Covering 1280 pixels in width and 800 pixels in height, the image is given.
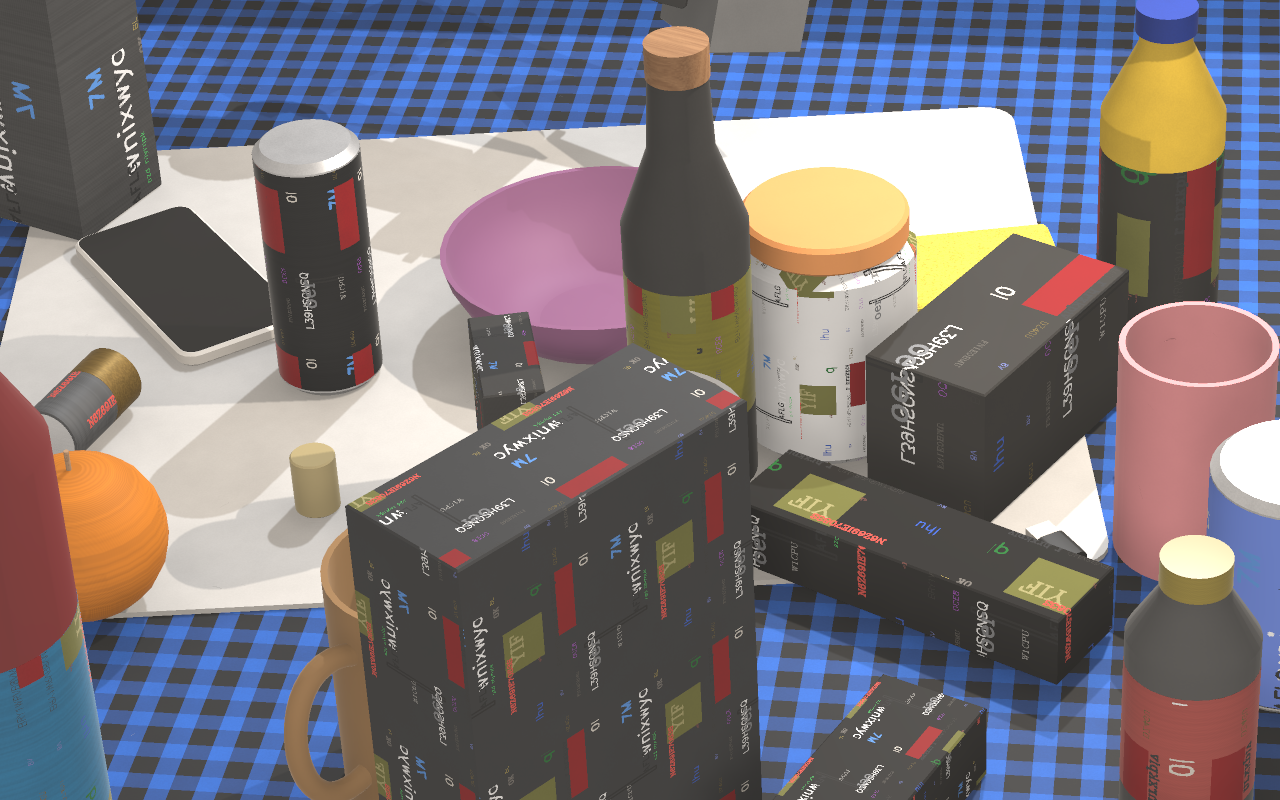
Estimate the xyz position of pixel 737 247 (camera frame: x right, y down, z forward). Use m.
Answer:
(0.045, -0.070, 1.618)

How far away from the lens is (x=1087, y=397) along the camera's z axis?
1.700 m

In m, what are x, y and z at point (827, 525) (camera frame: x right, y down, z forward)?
(0.085, 0.057, 1.599)

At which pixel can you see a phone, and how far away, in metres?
[182, 284], 1.856 metres

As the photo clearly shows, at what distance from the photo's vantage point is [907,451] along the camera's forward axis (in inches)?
65.24

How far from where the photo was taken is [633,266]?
1624 mm

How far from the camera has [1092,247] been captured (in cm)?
186.3

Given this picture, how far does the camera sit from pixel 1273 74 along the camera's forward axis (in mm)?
2011

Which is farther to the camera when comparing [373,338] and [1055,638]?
[373,338]

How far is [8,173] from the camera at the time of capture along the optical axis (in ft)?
6.289

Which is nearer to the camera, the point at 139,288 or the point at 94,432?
the point at 94,432

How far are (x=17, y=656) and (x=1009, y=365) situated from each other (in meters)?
0.511

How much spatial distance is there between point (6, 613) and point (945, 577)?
0.440 meters

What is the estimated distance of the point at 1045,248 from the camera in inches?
67.50

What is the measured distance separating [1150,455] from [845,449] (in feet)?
0.559

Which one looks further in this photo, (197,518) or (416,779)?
(197,518)

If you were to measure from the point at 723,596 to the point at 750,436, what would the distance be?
0.265m

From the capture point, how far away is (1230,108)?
6.499 ft
